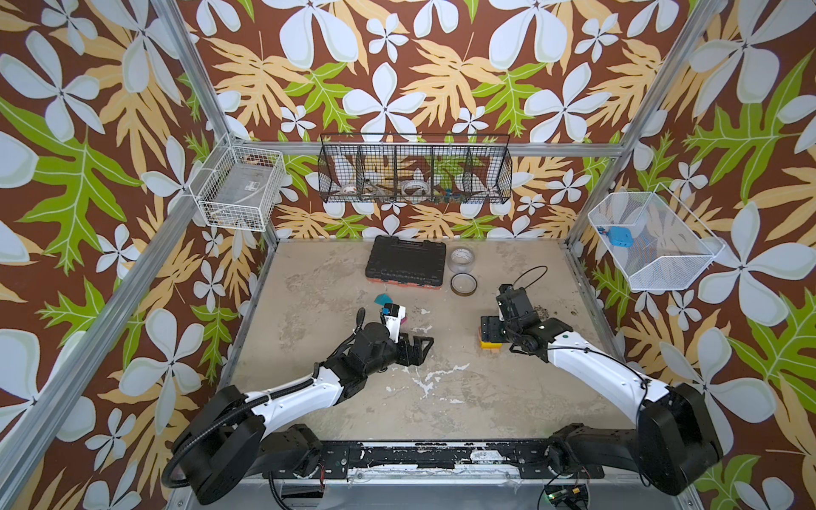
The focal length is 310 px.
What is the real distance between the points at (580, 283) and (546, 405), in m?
0.51
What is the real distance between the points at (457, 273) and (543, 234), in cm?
43.1
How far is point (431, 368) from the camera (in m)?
0.91
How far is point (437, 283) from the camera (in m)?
1.05
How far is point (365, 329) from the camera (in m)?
0.65
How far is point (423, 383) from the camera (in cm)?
87.9
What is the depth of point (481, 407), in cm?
84.1
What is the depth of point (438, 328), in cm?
98.9
